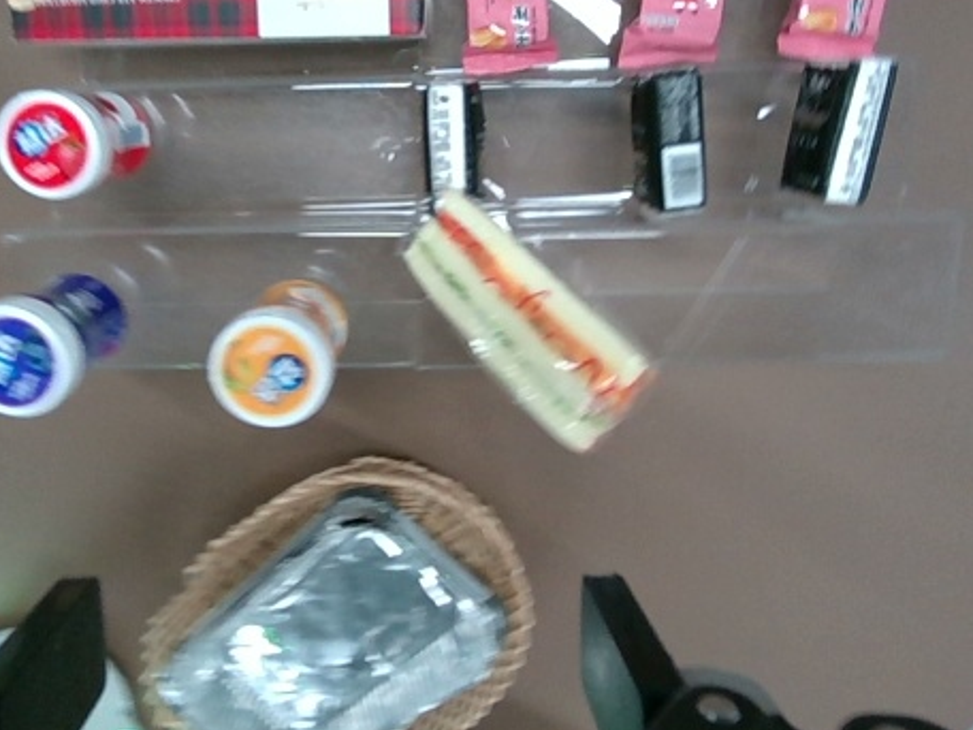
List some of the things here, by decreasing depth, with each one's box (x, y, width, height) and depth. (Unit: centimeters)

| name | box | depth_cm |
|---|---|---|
| silver foil package | [632, 68, 74, 145] | 42.9 |
| silver foil package | [781, 58, 117, 147] | 42.4 |
| white-capped bottle | [207, 280, 143, 147] | 37.8 |
| wrapped sandwich | [405, 192, 248, 261] | 36.0 |

